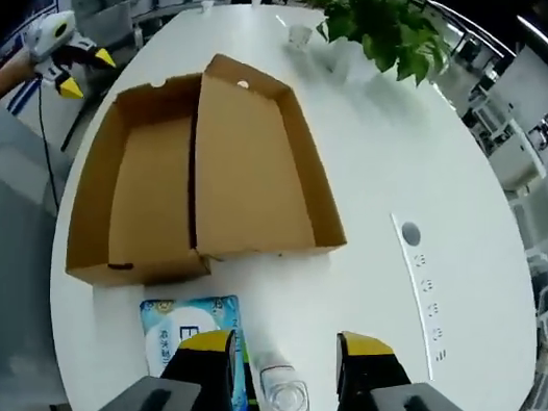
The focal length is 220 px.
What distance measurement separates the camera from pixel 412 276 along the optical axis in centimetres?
27.2

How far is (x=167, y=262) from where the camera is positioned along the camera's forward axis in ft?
0.548

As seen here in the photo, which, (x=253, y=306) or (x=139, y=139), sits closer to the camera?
(x=253, y=306)

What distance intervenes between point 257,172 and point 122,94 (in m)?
0.279

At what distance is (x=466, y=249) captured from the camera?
311mm

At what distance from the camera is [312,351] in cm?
21.3

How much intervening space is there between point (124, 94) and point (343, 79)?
0.507 m

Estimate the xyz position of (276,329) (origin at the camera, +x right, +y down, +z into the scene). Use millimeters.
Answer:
(2, 141, 223)

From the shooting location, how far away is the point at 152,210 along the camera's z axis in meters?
0.270

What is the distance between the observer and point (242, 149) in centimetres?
26.0

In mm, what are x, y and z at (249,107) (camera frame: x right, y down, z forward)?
(-39, -152, 315)

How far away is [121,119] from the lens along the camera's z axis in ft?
0.947

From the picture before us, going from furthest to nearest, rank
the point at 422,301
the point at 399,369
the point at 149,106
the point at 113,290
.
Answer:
the point at 149,106 > the point at 422,301 > the point at 113,290 > the point at 399,369

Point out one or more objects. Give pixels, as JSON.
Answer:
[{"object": "small clear bottle", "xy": [283, 390]}]

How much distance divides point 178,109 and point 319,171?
26.9 centimetres

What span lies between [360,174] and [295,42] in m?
0.497

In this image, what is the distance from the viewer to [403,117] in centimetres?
47.1
